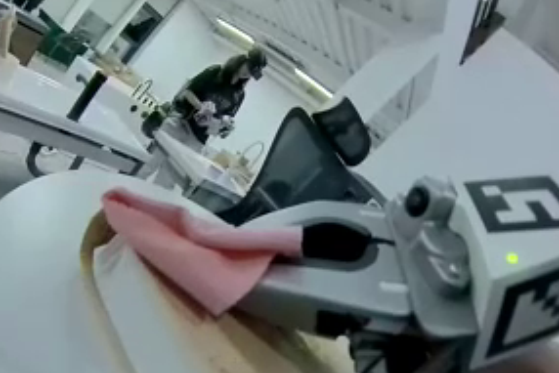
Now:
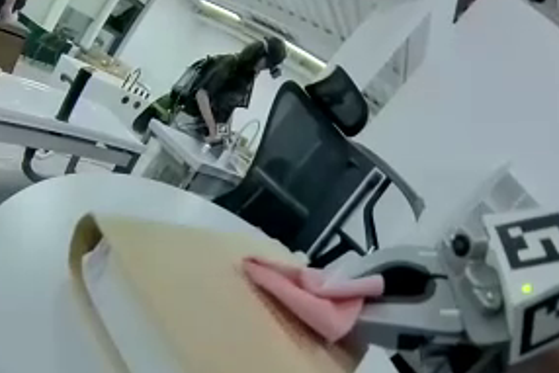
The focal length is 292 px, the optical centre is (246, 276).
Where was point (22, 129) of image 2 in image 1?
[31, 123]
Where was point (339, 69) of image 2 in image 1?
[346, 100]
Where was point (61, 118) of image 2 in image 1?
[72, 117]
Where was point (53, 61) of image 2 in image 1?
[68, 61]
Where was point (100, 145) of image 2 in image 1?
[106, 149]
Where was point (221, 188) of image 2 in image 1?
[221, 204]
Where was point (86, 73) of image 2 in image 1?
[102, 76]
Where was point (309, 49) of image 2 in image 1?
[318, 79]
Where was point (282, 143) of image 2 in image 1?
[284, 166]
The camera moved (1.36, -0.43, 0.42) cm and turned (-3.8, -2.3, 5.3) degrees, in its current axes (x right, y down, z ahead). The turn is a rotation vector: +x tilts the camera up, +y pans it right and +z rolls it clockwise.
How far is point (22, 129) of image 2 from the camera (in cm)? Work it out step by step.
Match in image 1: (31, 123)
Lens distortion: too large to triangulate
Depth by eye ≈ 69.6 cm
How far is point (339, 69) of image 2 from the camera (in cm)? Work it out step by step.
Match in image 1: (346, 100)
Lens distortion: too large to triangulate
Depth by eye ≈ 103.2 cm
